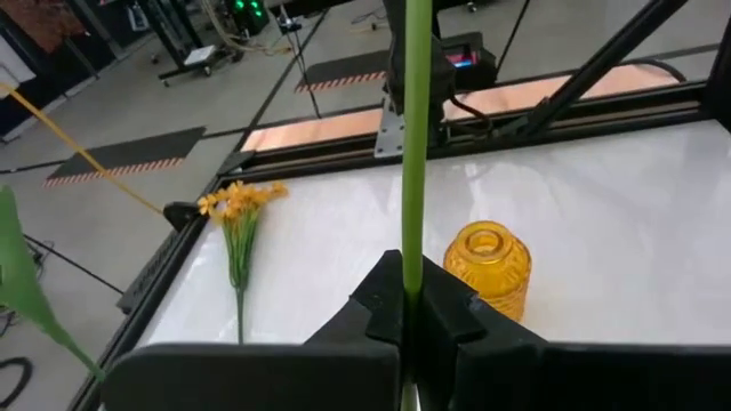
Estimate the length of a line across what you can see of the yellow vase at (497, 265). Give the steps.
Physical size ≈ 7.1 cm
Opposite edges: (458, 234), (526, 289)
Size in pixels = sqrt((526 - 458)^2 + (289 - 234)^2) = 87 px
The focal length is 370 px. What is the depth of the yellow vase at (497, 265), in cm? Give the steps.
Depth = focal length * physical size / size in pixels = 370 * 7.1 / 87 = 30.2 cm
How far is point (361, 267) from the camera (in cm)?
45.0
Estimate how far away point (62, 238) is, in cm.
254.5
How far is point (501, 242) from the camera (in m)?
0.295
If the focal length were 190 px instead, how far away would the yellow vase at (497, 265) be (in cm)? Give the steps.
Depth = focal length * physical size / size in pixels = 190 * 7.1 / 87 = 15.5 cm
